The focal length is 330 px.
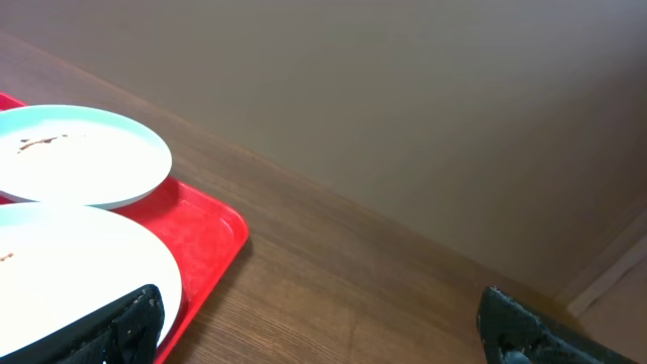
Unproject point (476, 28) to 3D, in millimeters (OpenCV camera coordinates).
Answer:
(242, -235, 503)

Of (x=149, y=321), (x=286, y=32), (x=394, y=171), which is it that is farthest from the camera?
(x=394, y=171)

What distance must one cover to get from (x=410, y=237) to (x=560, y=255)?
297 mm

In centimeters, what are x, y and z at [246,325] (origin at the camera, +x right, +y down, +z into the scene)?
(-6.8, 13.2, 30.0)

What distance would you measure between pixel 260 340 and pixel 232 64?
18.12 inches

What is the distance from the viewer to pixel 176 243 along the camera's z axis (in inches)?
13.51

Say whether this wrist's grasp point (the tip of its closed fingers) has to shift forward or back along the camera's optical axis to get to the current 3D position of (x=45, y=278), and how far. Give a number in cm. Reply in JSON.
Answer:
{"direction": "forward", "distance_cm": 15.7}

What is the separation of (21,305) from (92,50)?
21.21 inches

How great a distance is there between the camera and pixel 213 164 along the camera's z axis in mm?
527

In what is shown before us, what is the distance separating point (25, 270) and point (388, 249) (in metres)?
0.447

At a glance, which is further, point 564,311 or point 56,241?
point 564,311

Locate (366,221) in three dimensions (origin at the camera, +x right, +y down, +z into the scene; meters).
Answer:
(0.083, 0.074, 0.590)

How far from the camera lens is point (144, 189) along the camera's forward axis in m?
0.351

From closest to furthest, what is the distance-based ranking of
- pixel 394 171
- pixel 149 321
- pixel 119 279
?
1. pixel 149 321
2. pixel 119 279
3. pixel 394 171

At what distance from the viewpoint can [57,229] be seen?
0.282m

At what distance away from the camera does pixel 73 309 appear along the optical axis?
0.241 m

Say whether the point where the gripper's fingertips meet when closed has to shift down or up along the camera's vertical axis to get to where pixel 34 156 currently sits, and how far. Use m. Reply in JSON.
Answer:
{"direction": "up", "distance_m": 0.061}

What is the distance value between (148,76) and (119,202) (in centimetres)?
37.6

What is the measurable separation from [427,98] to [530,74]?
0.161 m

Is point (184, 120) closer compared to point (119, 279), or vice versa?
point (119, 279)

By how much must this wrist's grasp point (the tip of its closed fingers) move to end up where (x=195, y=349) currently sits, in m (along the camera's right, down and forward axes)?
(-0.100, 0.100, 0.165)

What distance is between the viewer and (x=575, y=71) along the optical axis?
507 mm

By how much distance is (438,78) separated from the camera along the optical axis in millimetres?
538

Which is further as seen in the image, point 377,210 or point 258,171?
point 377,210

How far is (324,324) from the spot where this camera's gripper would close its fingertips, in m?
0.272

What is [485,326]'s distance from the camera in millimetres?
90

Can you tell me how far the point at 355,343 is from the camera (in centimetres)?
33.8
